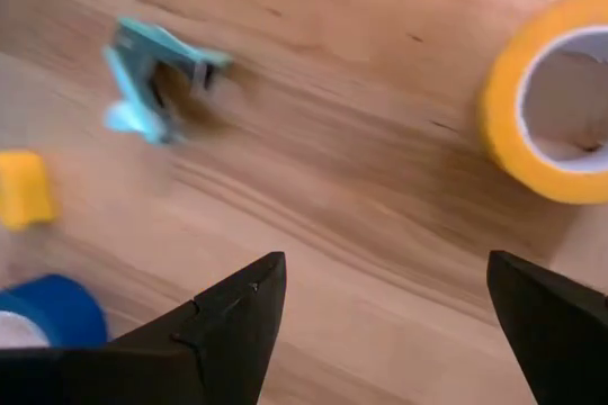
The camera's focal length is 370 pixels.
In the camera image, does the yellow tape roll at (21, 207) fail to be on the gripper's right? Yes
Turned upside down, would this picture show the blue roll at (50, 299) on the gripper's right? Yes
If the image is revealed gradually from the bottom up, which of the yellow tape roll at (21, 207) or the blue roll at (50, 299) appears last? The yellow tape roll
